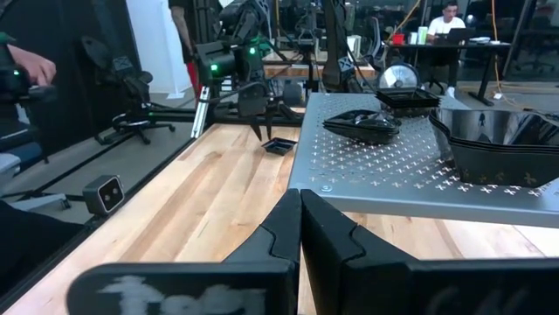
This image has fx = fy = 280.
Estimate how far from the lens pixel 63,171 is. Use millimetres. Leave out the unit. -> 2171
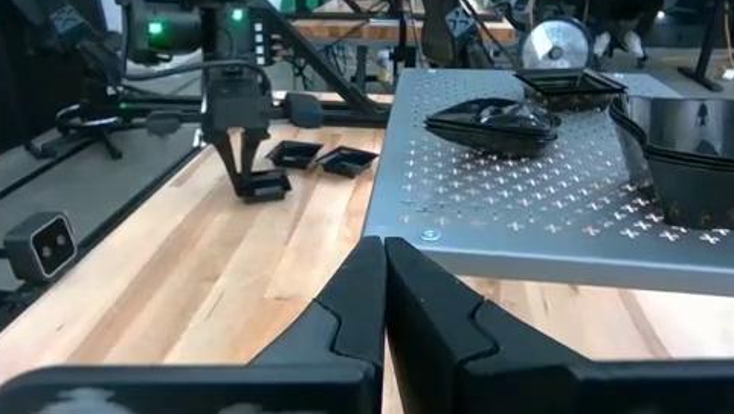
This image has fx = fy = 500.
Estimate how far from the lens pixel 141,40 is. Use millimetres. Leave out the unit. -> 451
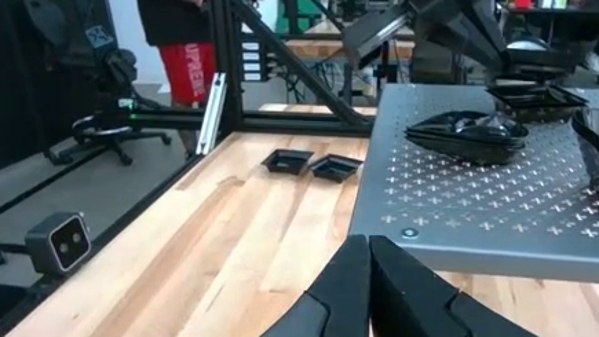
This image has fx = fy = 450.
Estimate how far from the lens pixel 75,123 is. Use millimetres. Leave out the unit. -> 3015
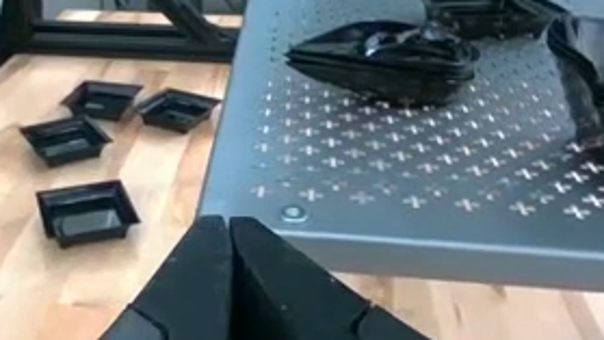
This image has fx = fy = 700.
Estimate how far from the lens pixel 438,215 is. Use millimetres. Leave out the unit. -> 217
